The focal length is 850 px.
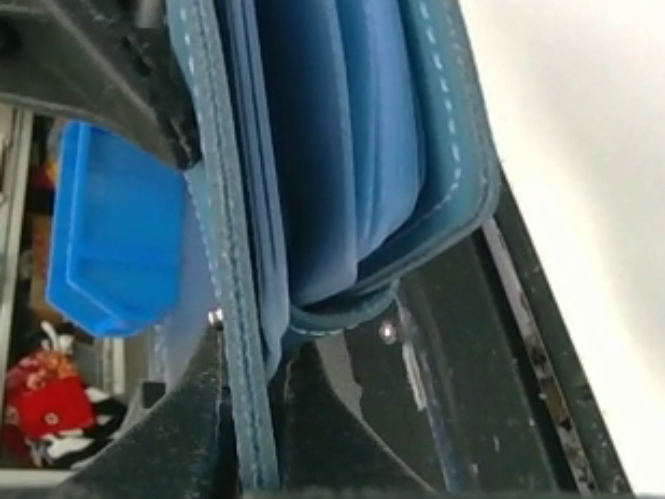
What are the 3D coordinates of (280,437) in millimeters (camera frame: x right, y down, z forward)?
(-6, 20, 92)

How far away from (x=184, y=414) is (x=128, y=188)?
0.788 m

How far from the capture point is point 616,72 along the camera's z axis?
0.300 metres

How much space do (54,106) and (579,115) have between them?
0.690ft

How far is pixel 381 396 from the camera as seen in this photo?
431 mm

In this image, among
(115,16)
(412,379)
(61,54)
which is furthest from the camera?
(412,379)

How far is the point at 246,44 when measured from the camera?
0.090 meters

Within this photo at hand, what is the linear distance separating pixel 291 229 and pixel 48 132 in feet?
9.626

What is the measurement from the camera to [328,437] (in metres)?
0.092

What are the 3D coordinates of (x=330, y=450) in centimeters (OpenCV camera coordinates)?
(0.0, 2.1, 8.8)

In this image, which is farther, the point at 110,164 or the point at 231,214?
the point at 110,164

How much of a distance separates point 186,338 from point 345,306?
0.721 m

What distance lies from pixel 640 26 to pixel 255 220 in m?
0.243

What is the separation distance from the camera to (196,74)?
0.285ft

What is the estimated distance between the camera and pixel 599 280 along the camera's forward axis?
29.8 cm

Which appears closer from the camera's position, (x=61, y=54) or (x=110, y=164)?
(x=61, y=54)

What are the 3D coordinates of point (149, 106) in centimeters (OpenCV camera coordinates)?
(-3.0, -2.3, 13.7)

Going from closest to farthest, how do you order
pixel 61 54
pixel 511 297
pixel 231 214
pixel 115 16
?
pixel 231 214, pixel 115 16, pixel 61 54, pixel 511 297

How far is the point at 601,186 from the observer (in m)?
0.301

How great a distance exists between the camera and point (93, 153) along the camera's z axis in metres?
0.848

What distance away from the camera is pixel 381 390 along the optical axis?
1.416 feet

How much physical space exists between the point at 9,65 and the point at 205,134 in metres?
0.111

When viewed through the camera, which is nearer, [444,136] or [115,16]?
[444,136]
